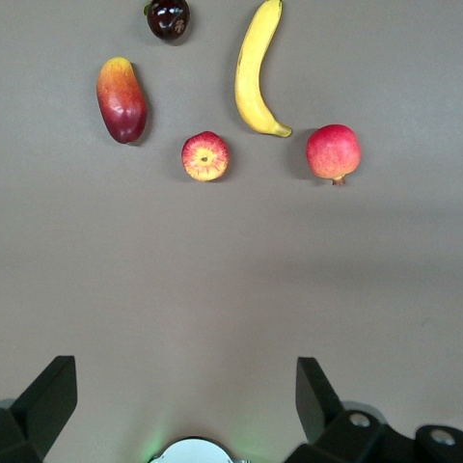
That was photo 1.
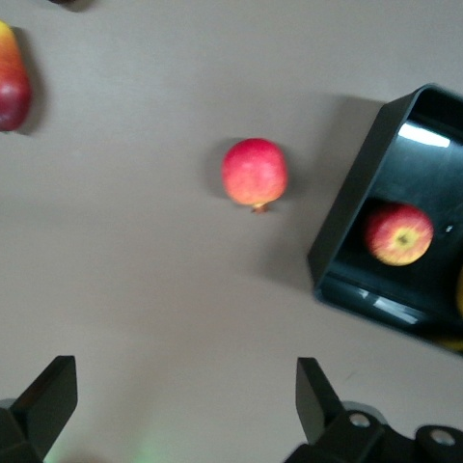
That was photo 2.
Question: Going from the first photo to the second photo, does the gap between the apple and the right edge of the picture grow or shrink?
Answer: shrink

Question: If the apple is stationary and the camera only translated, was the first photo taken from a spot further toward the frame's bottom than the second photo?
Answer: yes

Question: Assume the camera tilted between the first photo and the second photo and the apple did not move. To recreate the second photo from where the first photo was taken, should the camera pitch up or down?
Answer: up

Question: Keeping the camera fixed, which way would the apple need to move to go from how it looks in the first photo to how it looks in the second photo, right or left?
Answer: right

